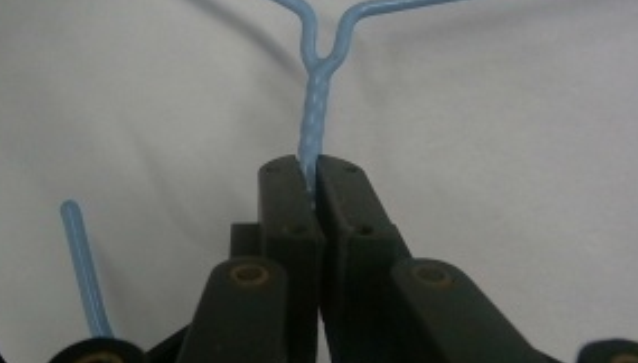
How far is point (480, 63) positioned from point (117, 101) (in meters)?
0.115

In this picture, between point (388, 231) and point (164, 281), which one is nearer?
point (388, 231)

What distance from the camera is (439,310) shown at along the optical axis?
0.209 ft

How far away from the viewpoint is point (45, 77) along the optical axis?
14.7 cm

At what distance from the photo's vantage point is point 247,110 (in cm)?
15.1

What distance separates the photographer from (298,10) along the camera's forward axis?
0.510 feet

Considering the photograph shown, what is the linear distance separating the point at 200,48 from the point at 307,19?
36mm

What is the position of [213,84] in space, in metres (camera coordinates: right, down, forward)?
(-0.034, -0.031, 0.151)

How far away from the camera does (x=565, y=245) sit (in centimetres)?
15.4

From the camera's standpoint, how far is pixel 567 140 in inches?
6.19

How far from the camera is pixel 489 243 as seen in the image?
5.98 inches

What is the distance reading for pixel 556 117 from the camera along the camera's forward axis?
0.518ft

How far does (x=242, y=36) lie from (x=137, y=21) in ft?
0.115

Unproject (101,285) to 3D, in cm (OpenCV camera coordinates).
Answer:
(-6.6, 3.2, 14.2)

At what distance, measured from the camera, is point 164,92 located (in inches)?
5.89

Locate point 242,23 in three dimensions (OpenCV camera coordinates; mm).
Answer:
(-25, -51, 154)

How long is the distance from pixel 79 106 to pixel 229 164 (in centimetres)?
5.2

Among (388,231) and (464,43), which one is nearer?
(388,231)

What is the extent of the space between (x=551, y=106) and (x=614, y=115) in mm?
19

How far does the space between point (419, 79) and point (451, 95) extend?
11 mm
